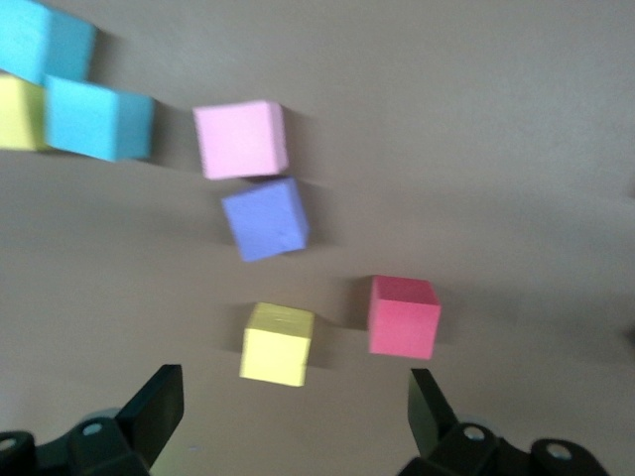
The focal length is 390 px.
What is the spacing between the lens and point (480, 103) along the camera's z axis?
1.186ft

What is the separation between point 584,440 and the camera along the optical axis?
0.47 meters

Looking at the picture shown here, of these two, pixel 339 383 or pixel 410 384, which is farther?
pixel 339 383

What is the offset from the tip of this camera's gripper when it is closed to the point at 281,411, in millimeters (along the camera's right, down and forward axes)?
(-39, 150, 317)

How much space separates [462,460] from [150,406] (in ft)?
0.31

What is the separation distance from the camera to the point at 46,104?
1.148ft

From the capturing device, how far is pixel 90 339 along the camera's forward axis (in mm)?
466

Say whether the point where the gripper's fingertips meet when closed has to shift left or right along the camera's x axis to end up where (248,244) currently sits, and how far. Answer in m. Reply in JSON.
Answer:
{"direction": "left", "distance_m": 0.056}

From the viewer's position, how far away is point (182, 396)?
0.501 feet

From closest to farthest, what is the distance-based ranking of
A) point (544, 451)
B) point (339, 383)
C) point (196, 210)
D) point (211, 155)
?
point (544, 451)
point (211, 155)
point (196, 210)
point (339, 383)

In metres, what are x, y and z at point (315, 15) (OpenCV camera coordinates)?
(-0.005, -0.207, 0.348)

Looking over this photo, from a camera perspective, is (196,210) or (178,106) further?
(196,210)

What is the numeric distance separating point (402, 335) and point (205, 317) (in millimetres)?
226

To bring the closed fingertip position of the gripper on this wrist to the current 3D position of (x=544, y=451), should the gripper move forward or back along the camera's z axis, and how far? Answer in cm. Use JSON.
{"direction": "back", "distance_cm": 6.9}

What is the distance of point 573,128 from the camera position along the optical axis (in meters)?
0.36

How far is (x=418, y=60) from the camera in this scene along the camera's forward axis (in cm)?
35.4

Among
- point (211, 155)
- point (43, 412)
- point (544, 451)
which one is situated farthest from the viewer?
point (43, 412)

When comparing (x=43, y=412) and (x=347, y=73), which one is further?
(x=43, y=412)

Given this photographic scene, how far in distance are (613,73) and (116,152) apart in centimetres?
45.4

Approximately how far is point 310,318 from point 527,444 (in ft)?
1.05

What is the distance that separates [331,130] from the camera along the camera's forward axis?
1.237 feet

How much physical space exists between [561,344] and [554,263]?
10.0 cm

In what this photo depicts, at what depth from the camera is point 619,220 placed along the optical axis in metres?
0.39

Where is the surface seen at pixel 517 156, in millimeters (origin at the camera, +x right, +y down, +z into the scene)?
(192, -84, 374)

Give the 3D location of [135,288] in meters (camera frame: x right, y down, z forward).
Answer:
(-0.213, 0.053, 0.441)

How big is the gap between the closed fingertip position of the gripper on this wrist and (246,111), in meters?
0.24

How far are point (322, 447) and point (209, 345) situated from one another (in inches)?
7.85
